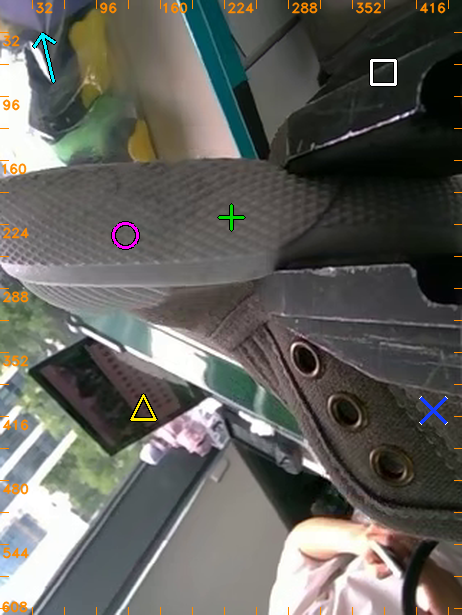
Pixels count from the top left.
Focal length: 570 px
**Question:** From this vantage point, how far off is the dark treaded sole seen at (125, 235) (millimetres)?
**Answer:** The distance from the camera to the dark treaded sole seen at (125, 235) comes out to 85 mm.

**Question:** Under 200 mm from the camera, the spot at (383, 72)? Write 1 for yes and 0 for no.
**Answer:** 1

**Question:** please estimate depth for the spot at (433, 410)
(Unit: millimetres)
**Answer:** The spot at (433, 410) sits 99 mm from the camera.

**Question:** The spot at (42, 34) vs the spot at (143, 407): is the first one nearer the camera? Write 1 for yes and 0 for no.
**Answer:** 1

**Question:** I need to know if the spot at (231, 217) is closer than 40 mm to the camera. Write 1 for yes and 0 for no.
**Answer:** 0

